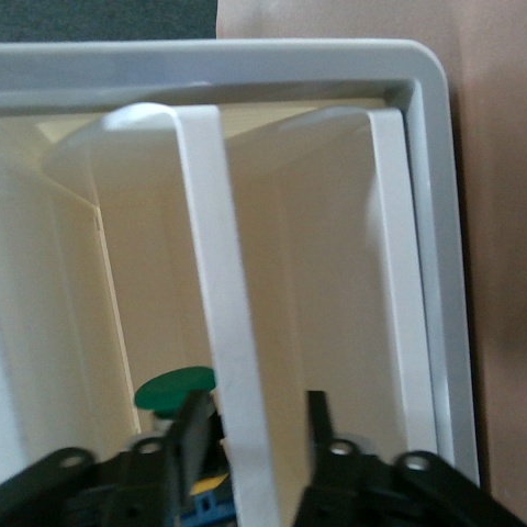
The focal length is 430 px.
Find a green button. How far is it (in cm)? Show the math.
Location: (161, 395)
Edges: (146, 409), (206, 366)
Span in the image = √((206 − 146)² + (409 − 366)²) = 74 px
Actual span ≈ 3.3 cm
Distance from the camera = focal length × actual span / span in the image = 430 × 3.3 / 74 = 19.2 cm
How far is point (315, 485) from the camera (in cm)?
9.4
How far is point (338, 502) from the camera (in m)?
0.09
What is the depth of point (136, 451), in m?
0.12
